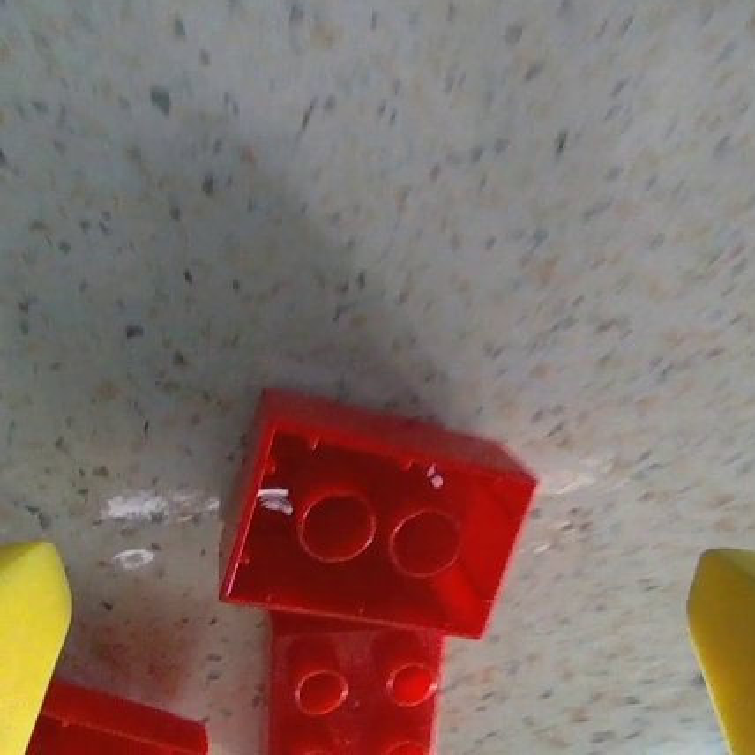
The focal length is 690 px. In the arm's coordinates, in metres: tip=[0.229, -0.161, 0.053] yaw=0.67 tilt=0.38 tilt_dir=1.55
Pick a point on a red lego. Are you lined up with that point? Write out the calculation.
Red lego: pixel (376, 514)
Spot straight below the gripper: (345, 516)
Gap right in the picture ≈ 0.006 m
Gap up in the picture ≈ -0.001 m
Picture right, in the arm's axes = (cos(yaw), sin(yaw)) = (cos(0.67), sin(0.67)) = (0.784, 0.621)
Picture up, in the arm's axes = (-sin(yaw), cos(yaw)) = (-0.621, 0.784)
Move = gap right × picture right + gap up × picture up = 0.006 × (0.784, 0.621) + (-0.001) × (-0.621, 0.784) = (0.005, 0.003) m
Goal = tip + move = (0.229, -0.161) + (0.005, 0.003) = (0.234, -0.158) m
Distance to move = √(0.005² + 0.003²) = 0.006 m
Lined up (within 0.02 m)? 0.006 < 0.02, so yes
